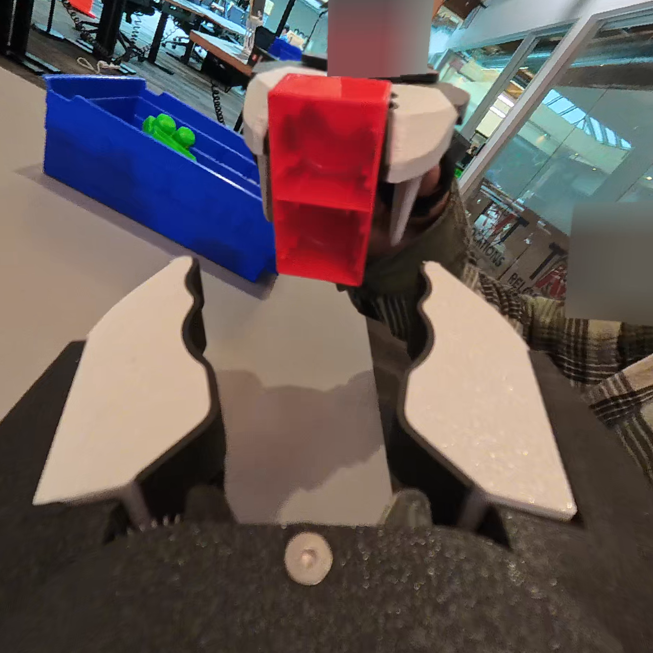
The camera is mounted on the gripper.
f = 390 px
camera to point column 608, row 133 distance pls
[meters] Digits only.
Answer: 3.351
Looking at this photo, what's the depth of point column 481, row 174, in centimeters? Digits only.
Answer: 388.9
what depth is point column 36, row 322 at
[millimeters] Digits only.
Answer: 275
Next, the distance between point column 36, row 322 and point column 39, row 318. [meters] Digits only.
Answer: 0.005
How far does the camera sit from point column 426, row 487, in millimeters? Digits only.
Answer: 74
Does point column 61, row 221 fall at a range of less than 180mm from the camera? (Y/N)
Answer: N
